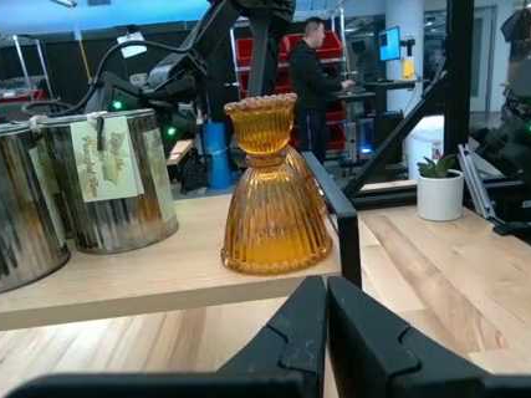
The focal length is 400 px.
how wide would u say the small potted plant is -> 0.075 m
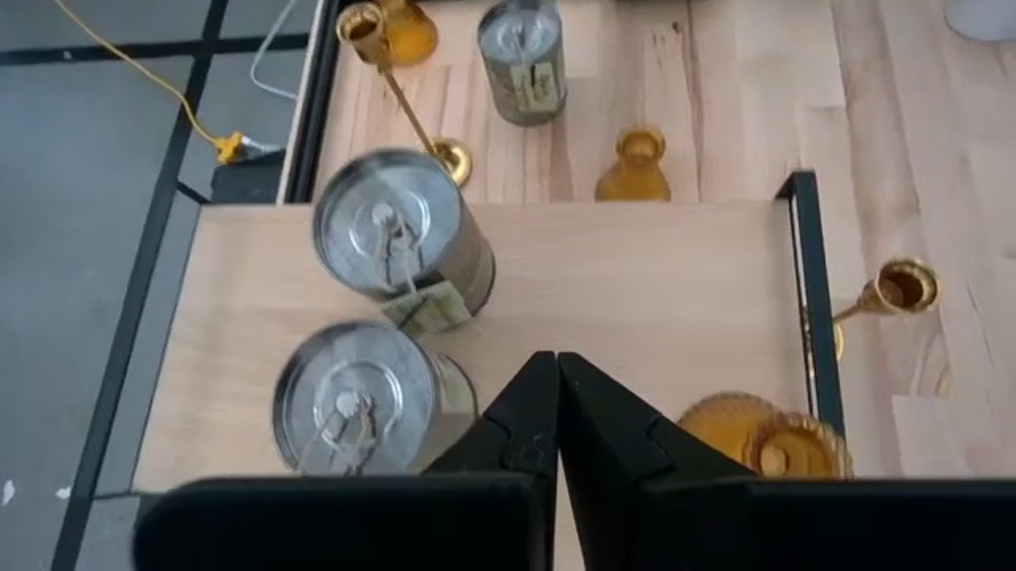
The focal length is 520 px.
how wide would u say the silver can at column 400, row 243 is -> 0.070 m
